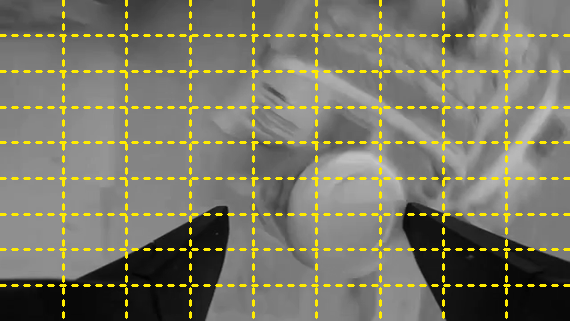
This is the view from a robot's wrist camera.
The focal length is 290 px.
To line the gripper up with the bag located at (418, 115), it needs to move 2 in to the right.
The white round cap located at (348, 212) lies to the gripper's right.
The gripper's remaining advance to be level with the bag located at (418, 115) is 2 in.
